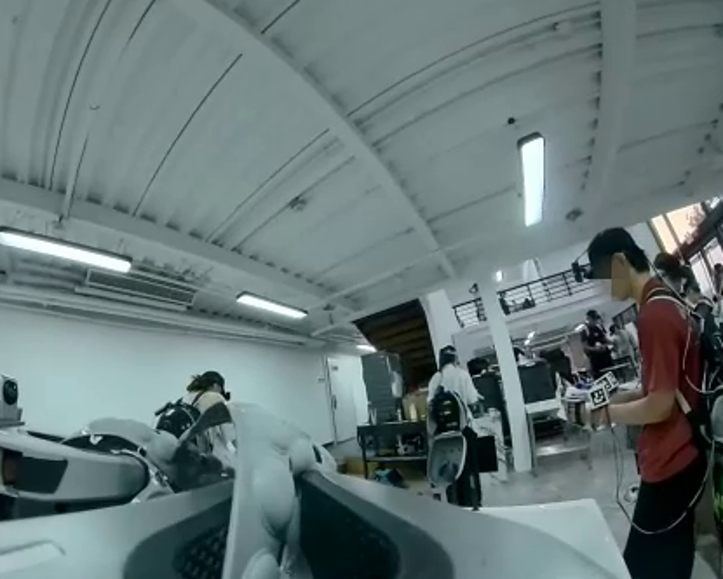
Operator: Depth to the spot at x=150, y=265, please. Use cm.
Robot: Its depth is about 236.2 cm.
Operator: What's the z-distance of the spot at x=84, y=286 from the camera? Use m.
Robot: The camera is 1.962 m from the spot at x=84, y=286.
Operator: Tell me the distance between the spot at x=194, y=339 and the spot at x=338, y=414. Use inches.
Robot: Around 123.4 in, point to point.
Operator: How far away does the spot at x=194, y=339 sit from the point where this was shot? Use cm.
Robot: Maybe 345.6 cm.
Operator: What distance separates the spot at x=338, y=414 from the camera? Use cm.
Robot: Roughly 490.4 cm from the viewpoint.
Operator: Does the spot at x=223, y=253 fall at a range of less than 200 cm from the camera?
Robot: No
